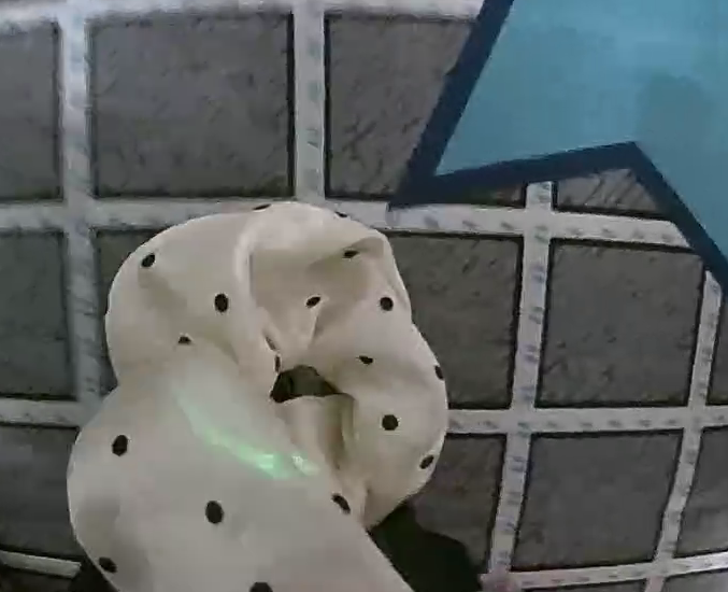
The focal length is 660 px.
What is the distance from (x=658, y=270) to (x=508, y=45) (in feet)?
0.113

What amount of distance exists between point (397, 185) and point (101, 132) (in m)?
0.035

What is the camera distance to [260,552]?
0.232 ft

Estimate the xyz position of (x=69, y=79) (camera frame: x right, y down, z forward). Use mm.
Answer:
(-34, -26, 69)

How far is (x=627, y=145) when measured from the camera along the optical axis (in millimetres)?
77

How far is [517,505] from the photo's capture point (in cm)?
8.6

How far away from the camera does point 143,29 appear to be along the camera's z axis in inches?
2.71

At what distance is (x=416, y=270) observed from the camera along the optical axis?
0.256ft

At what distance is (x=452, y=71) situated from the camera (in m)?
0.073

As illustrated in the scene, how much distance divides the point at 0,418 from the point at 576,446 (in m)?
0.078

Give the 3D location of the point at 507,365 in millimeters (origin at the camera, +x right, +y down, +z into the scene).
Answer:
(18, 9, 82)

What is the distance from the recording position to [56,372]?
0.251ft

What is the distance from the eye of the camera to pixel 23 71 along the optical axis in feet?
0.224
